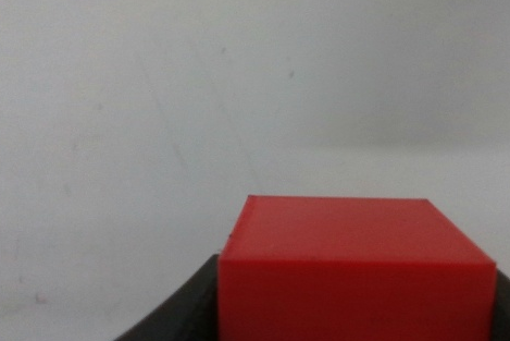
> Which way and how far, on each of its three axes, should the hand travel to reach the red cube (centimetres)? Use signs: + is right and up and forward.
[0.2, 1.6, -1.7]
